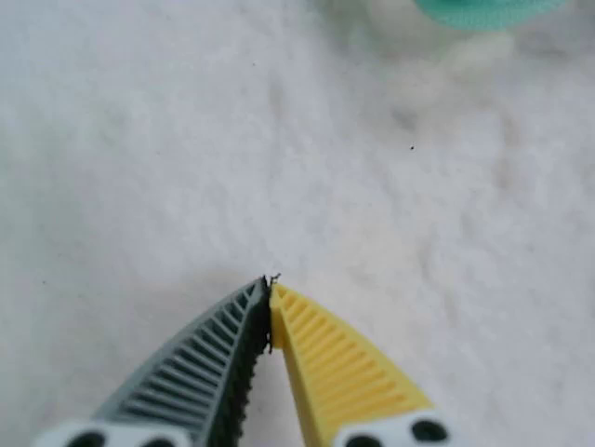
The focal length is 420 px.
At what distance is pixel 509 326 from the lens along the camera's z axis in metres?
0.132

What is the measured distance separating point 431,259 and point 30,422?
0.496 feet

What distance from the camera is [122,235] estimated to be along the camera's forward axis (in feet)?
0.503

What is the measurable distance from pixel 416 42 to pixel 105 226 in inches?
5.11

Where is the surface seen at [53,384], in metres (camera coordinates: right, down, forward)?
(-0.086, 0.056, 0.149)

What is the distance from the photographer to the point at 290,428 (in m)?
0.137

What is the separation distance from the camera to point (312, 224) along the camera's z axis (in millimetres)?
144

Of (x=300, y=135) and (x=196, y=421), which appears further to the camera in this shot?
(x=300, y=135)

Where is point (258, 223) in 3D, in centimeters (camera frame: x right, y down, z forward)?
(-1.3, -0.1, 14.7)

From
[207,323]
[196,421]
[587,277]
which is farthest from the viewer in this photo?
[587,277]

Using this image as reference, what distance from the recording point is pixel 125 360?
0.147 metres

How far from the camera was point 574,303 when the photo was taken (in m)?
0.130

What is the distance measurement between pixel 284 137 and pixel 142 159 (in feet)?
0.176

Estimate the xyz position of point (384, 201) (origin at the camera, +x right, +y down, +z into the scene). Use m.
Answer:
(0.030, -0.008, 0.142)

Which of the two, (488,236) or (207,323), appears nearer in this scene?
(207,323)

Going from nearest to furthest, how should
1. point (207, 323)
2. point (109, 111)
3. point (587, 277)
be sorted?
1. point (207, 323)
2. point (587, 277)
3. point (109, 111)

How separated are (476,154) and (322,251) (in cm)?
6.1

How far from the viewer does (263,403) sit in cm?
13.9

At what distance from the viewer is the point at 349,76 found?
15.0cm

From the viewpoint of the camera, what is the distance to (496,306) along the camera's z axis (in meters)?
0.133

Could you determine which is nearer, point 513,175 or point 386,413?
point 386,413

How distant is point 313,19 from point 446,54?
49 millimetres

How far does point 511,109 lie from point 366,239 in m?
0.065
